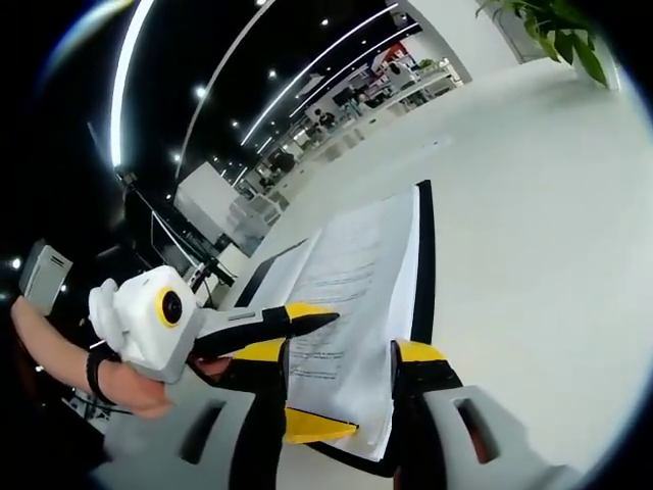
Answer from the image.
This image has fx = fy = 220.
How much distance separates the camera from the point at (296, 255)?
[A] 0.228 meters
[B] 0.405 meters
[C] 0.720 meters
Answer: [B]
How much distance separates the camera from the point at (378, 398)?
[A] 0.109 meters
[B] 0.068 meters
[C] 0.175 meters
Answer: [A]
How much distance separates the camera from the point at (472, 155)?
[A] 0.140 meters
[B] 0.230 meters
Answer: [B]
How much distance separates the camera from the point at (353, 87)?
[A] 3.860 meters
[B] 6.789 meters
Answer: [A]
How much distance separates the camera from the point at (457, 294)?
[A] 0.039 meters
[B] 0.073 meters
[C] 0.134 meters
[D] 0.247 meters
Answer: [C]
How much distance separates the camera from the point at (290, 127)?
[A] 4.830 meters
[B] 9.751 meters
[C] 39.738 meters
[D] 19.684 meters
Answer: [A]
